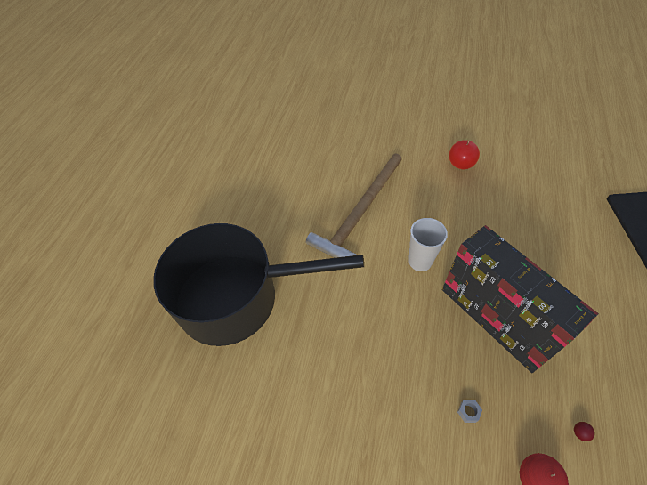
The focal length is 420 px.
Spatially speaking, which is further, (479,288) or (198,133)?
(198,133)

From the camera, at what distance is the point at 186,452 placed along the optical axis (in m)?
0.686

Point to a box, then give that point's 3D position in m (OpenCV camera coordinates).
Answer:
(514, 299), at (0.299, 0.089, 0.662)

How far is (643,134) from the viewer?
3.457 ft

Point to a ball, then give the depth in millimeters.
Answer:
[584,431], 658 millimeters

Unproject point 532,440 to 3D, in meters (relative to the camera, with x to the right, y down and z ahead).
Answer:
(0.334, 0.317, 0.677)

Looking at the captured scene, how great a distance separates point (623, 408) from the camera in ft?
2.294

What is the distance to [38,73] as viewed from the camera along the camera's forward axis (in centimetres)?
128.6

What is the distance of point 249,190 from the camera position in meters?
0.994

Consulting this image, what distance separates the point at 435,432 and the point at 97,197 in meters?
0.881

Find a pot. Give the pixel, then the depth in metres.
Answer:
[225,282], 0.854 metres

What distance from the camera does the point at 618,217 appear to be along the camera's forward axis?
0.909 meters

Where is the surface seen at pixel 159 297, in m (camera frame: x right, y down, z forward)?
(-0.279, 0.094, 0.723)

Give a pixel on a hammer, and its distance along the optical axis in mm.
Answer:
[354, 215], 910 mm

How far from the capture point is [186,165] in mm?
1046

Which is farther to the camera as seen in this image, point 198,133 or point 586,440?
point 198,133

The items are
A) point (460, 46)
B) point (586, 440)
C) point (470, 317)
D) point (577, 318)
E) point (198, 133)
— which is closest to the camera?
point (577, 318)

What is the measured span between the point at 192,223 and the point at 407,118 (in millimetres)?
611

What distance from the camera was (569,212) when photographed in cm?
92.8

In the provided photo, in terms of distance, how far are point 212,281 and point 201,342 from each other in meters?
0.128

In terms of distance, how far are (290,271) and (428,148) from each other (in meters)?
0.535
